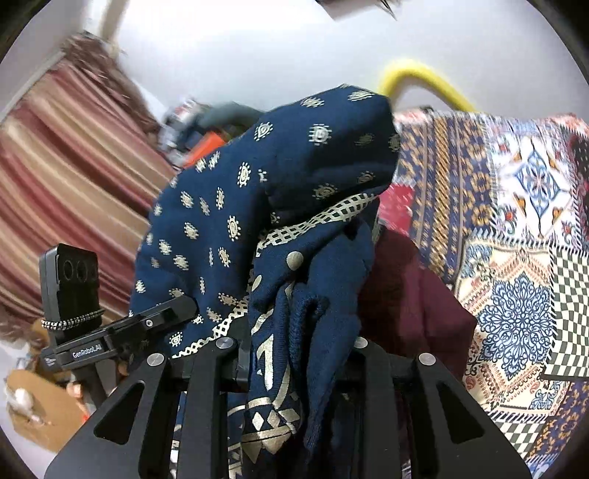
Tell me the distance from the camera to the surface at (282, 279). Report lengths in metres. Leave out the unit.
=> 0.08
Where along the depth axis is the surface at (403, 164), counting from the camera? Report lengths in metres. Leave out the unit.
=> 0.30
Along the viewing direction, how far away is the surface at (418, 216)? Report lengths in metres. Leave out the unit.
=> 0.27
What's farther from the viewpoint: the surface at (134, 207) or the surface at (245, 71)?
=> surface at (134, 207)
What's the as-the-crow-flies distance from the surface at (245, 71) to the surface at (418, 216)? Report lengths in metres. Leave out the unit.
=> 1.24
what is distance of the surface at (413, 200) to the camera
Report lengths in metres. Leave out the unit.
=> 0.28
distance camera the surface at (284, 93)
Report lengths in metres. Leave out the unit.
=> 1.06
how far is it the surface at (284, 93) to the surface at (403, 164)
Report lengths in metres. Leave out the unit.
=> 1.05
